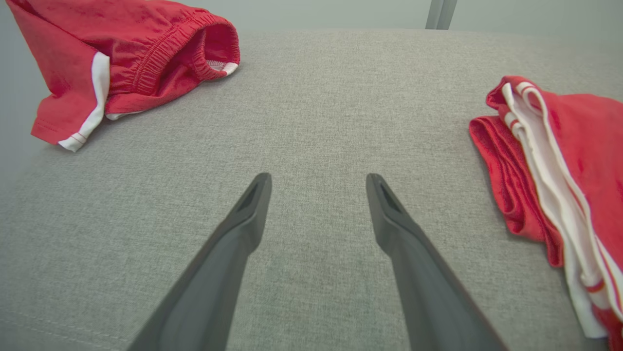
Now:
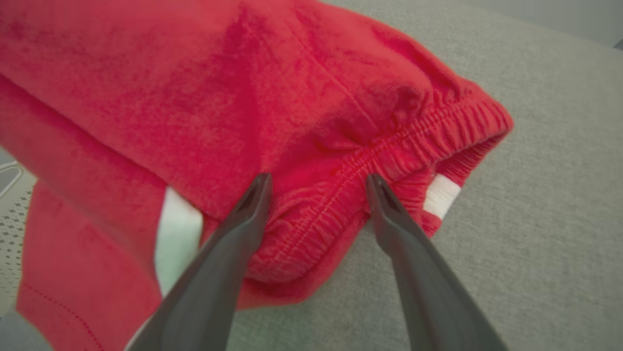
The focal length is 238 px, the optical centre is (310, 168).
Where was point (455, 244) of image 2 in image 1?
[238, 80]
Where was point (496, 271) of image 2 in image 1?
[254, 83]
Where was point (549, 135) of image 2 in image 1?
[294, 49]
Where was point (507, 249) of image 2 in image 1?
[261, 78]
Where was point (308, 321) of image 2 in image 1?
[169, 110]
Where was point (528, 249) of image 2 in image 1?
[270, 76]
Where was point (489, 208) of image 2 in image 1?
[257, 70]
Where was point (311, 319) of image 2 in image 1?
[171, 109]
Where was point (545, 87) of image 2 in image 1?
[299, 36]
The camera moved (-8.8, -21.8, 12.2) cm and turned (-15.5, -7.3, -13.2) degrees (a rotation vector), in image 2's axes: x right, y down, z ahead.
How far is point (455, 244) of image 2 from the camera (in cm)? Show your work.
Same point in image 1: (238, 80)
Lens distortion: small
Corrected for the turn = (238, 80) rotated by (15.5, 7.3, 13.2) degrees = (294, -13)
Shift in y = -13 - 244 = -257 px
Pixels from centre = -13 - 168 = -181 px
Depth = (focal length * move down - pixels from centre * move ahead) / shift = (238 * (-21.8) - (-181) * 12.2) / (-257) = (-5188.4 - (-2208.2)) / (-257) = -2980.2 / (-257) = 11.6 cm
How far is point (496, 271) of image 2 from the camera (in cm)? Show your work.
Same point in image 1: (254, 83)
Lens distortion: too large to triangulate
Depth by eye: about 10.9 cm
